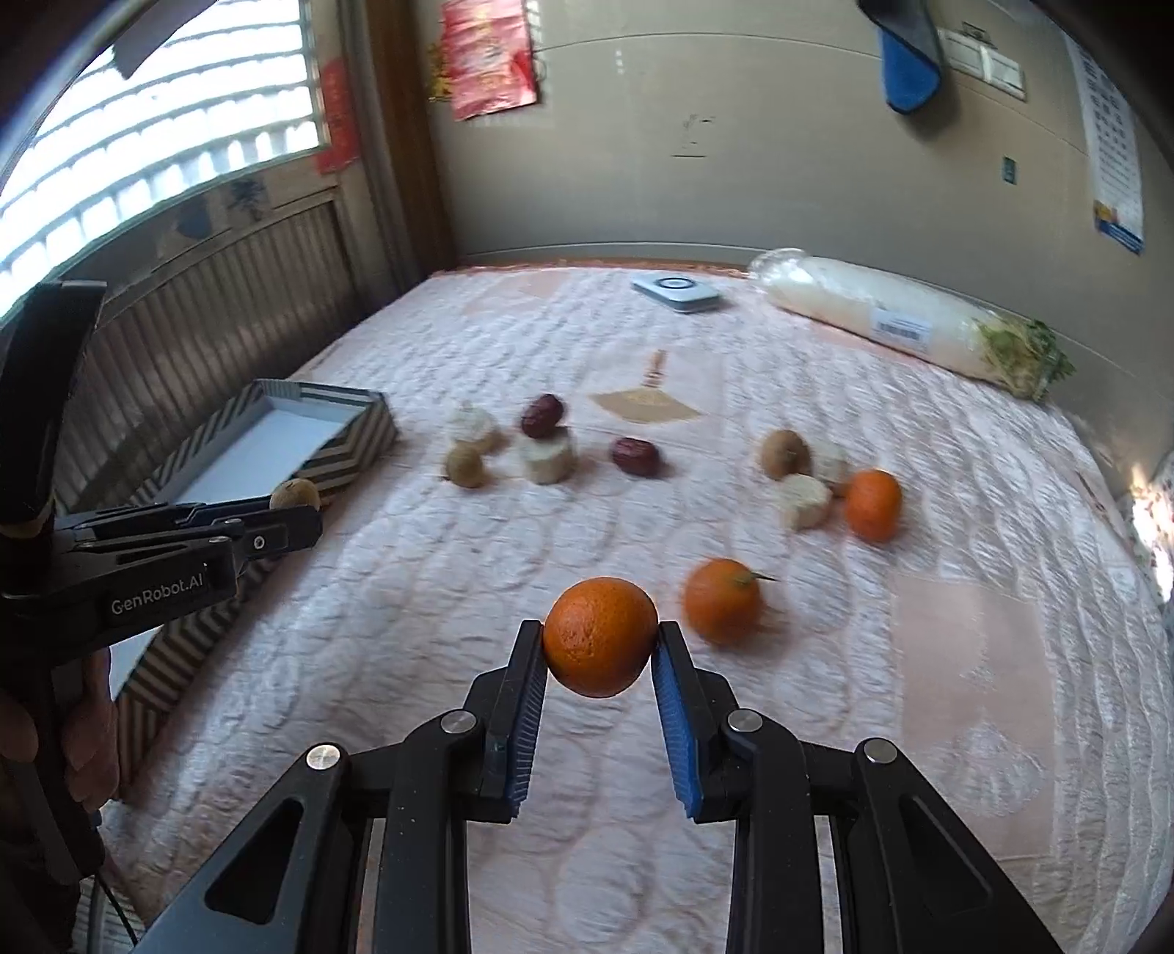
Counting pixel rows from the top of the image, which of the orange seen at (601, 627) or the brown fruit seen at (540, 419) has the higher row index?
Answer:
the orange
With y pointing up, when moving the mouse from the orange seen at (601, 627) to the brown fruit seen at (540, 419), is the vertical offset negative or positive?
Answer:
positive
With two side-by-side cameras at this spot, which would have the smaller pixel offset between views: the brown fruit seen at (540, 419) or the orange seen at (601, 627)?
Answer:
the brown fruit
